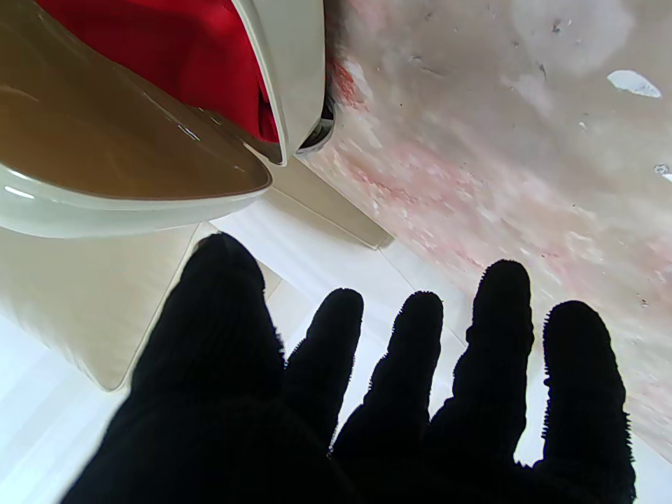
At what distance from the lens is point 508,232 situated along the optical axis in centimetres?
26.9

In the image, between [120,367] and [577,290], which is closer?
[577,290]

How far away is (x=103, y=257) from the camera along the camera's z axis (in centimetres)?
44.8

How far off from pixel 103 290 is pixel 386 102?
382mm

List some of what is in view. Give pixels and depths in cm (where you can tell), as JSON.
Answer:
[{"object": "shirt", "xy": [180, 56], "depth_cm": 23.2}, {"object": "lid", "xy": [54, 168]}]

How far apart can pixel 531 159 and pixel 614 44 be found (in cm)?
7.4

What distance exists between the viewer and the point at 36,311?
42.0 cm

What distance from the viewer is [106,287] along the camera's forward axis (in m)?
0.439

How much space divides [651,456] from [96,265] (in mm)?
694

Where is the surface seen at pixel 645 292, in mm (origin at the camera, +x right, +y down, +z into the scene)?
(180, 24, 220)

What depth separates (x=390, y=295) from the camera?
0.527 metres

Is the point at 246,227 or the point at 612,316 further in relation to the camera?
the point at 246,227

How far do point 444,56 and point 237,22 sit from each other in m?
0.106

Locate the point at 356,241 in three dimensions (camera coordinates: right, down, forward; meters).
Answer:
(0.027, -0.014, 0.502)

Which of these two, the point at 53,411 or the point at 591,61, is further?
the point at 53,411

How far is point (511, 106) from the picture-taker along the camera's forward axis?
17.9 centimetres

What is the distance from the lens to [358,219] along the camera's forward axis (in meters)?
0.501

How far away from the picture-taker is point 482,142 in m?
0.212
